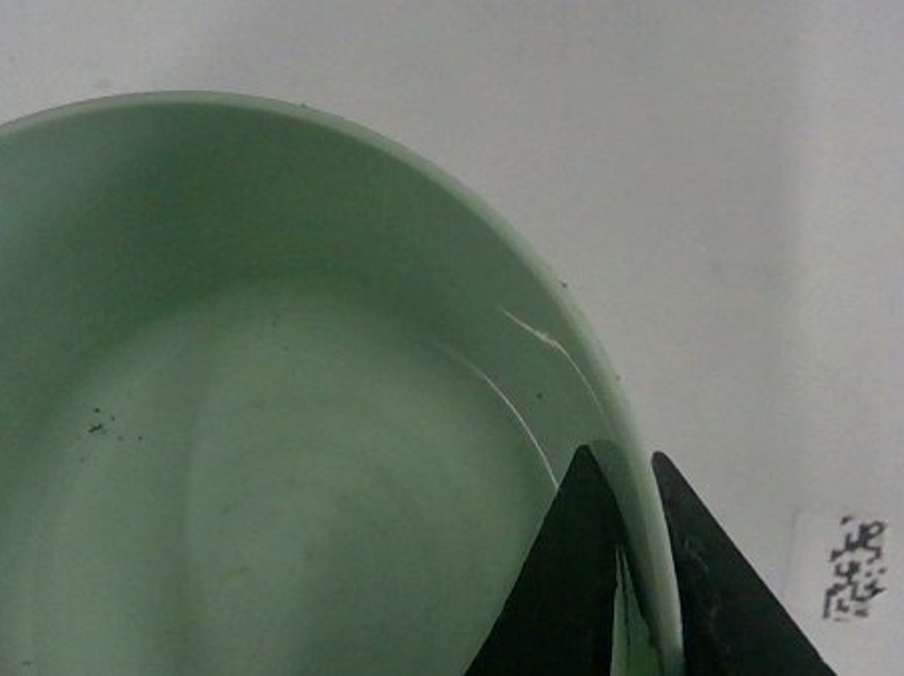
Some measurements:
breadth of the small printed code tag (cm) = 1.8
estimated 3D distance, the small printed code tag at (836, 582) to the green bowl at (244, 401) (cm) = 10.5
